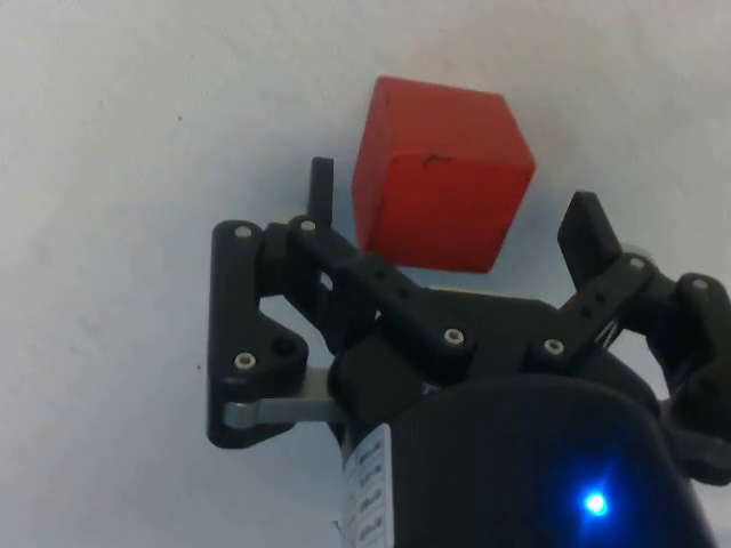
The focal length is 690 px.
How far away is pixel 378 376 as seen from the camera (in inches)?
5.43

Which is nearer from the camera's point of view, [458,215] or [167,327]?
[458,215]

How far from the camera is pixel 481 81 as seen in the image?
260mm

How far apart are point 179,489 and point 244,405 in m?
0.305

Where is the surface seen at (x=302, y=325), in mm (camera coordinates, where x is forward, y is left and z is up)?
(343, 33, -20)

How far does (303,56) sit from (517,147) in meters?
0.082

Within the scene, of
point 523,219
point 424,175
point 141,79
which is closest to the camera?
point 424,175

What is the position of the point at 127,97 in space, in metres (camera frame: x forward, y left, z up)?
(0.250, 0.086, 0.067)

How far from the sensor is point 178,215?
285 mm

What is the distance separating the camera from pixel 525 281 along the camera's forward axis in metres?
0.331

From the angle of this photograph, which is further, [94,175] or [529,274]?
[529,274]

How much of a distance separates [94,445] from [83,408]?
32mm

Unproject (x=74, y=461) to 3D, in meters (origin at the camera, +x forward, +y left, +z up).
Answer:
(0.389, 0.163, -0.098)

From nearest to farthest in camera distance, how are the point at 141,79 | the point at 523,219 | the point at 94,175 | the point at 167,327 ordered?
the point at 141,79
the point at 94,175
the point at 523,219
the point at 167,327

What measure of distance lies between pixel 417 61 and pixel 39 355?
0.222m

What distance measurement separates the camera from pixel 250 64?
0.247 metres

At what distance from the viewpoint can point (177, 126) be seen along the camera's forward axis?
25.9 cm

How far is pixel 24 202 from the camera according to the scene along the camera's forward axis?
27.4 centimetres

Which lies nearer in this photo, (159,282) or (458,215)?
(458,215)

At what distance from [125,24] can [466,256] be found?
140 mm

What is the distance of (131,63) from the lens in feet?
0.793

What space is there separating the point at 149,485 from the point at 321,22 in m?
0.293

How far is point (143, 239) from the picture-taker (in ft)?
0.956
